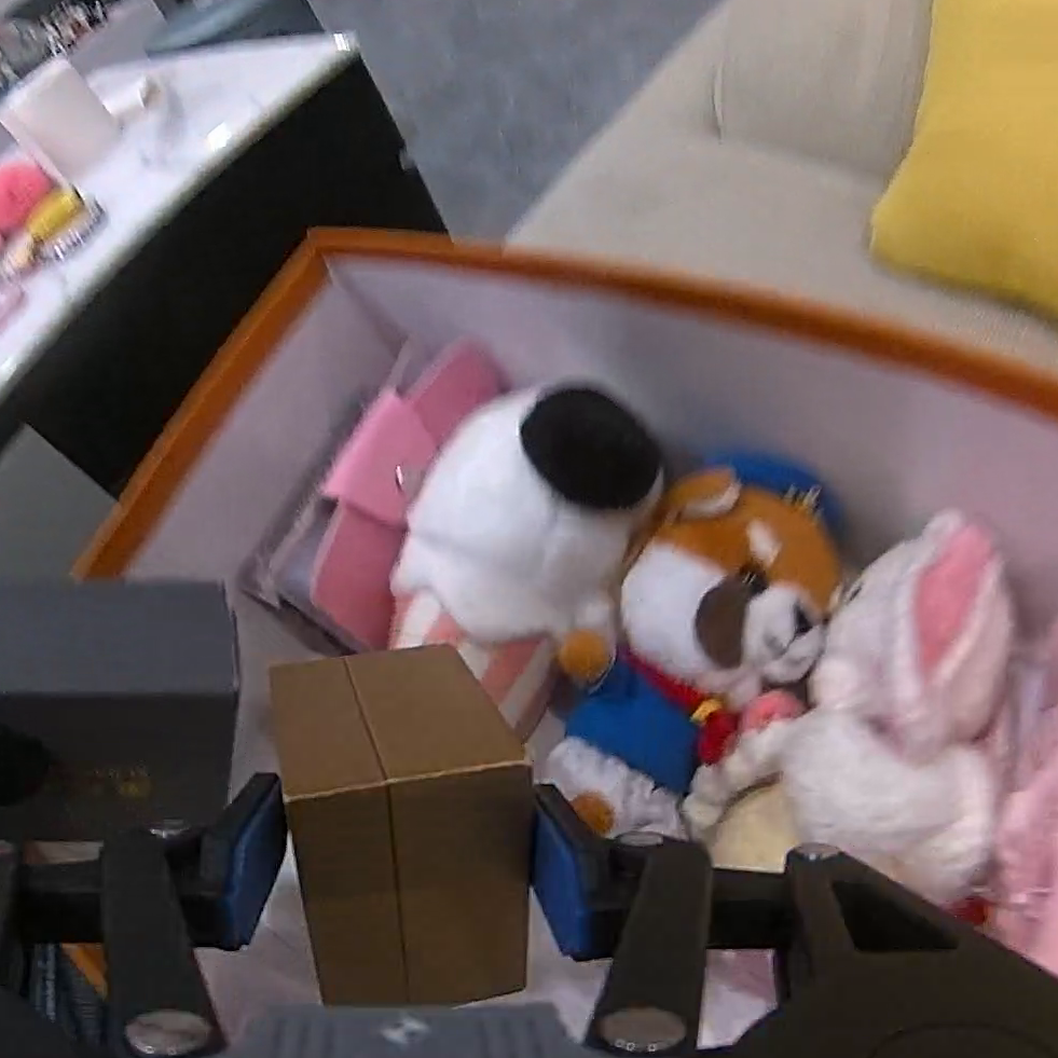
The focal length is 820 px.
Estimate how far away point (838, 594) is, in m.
0.21
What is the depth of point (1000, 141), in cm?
20.8
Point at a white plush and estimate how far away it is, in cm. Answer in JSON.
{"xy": [520, 518], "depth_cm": 21.8}
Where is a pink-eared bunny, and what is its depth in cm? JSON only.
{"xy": [908, 701], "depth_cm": 14.6}
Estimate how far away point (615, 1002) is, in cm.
6.3
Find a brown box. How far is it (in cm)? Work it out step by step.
Location: (412, 830)
Opposite edges: (293, 846), (534, 809)
Apparent span = sqrt((534 - 293)**2 + (846 - 809)**2) = 244 px
Real span ~ 3.7 cm
Depth = focal length * real span / apparent span = 820 * 3.7 / 244 = 12.4 cm
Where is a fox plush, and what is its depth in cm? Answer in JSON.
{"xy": [736, 615], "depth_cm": 19.9}
